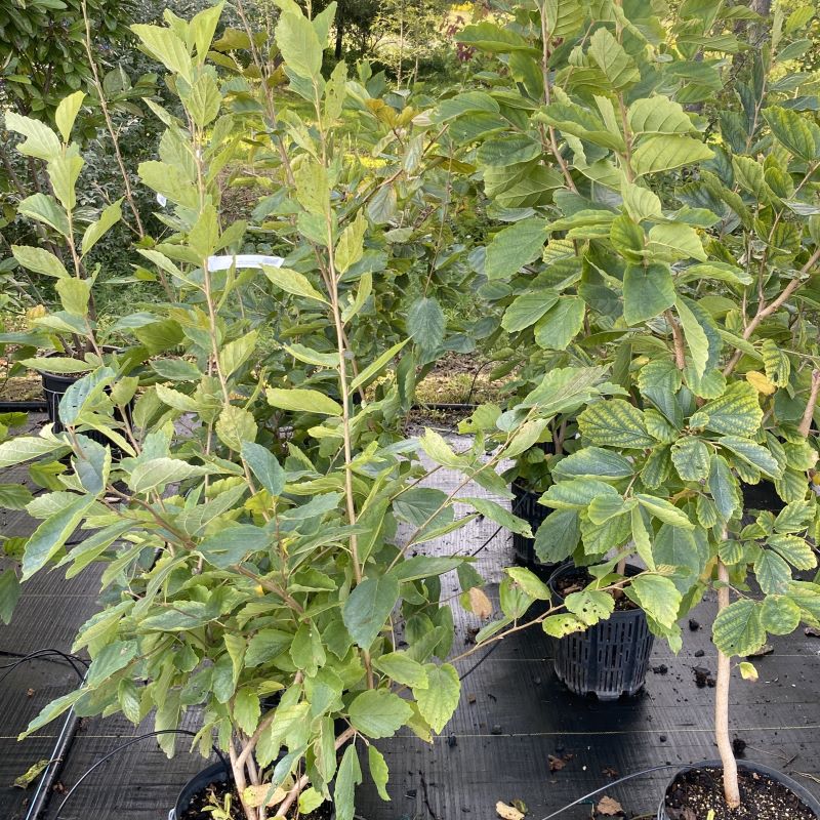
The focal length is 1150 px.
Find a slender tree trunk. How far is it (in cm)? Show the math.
Position in the image: (725, 707)
Opposite edges: (719, 560), (731, 808)
Span in the image = sqrt((731 - 719)^2 + (808 - 560)^2) = 248 px
Real span ≈ 45.0 cm
Distance from the camera = focal length * real span / span in the image = 1150 * 45.0 / 248 = 208.7 cm
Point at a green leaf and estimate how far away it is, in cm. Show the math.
Position in the image: (53, 535)
Opposite edges: (22, 579), (87, 496)
Span in the image = sqrt((87 - 22)^2 + (579 - 496)^2) = 105 px
Real span ≈ 13.2 cm
Distance from the camera = focal length * real span / span in the image = 1150 * 13.2 / 105 = 144.6 cm
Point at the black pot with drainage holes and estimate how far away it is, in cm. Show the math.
Position in the image: (604, 651)
Opposite edges: (574, 565), (618, 697)
Span in the image = sqrt((618 - 574)^2 + (697 - 565)^2) = 139 px
Real span ≈ 32.7 cm
Distance from the camera = focal length * real span / span in the image = 1150 * 32.7 / 139 = 270.5 cm
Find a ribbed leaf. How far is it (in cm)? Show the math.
Position in the image: (593, 465)
Opposite edges: (552, 468), (633, 464)
Span in the image = sqrt((633 - 552)^2 + (468 - 464)^2) = 81 px
Real span ≈ 12.3 cm
Distance from the camera = focal length * real span / span in the image = 1150 * 12.3 / 81 = 174.6 cm
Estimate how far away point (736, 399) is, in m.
1.71
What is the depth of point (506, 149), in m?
1.81
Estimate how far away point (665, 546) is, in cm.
178.4
